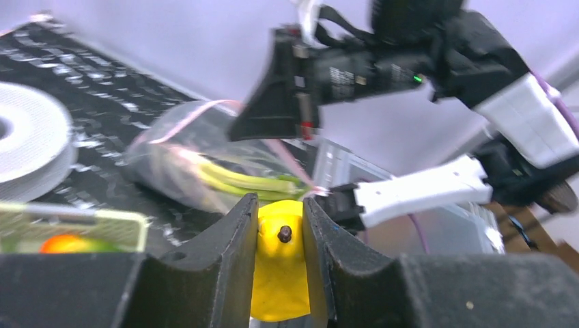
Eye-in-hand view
Query: is the camera less than 200 mm away from the pepper at x=280, y=266
(Y/N)
Result: Y
Query: is the camera less than 1000 mm away from the spot at pixel x=446, y=169
(Y/N)
Result: Y
Query: is the camera less than 900 mm away from the spot at pixel x=145, y=37
(Y/N)
Result: Y
Query: is the camera less than 1000 mm away from the spot at pixel x=234, y=51
(Y/N)
Result: Y
Query: is the camera less than 310 mm away from the spot at pixel x=61, y=19
(Y/N)
Result: N
Query: is the camera less than 180 mm away from the spot at pixel x=573, y=135
(Y/N)
Result: N
